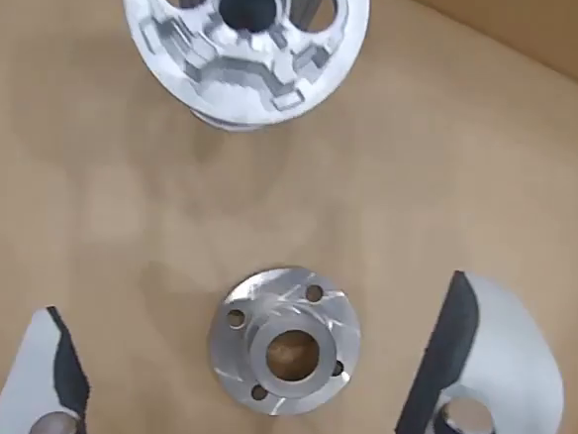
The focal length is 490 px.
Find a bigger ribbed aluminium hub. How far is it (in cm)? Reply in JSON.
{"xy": [245, 12], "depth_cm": 10.8}
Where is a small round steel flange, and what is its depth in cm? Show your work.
Position in the image: (287, 347)
Edges: (209, 341), (359, 341)
Size in the image = 359 - 209 = 150 px
True size ~ 5.6 cm
Depth = focal length * true size / size in the image = 490 * 5.6 / 150 = 18.3 cm
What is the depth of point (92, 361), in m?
0.179
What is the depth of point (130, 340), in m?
0.179
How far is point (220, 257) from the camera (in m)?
0.178
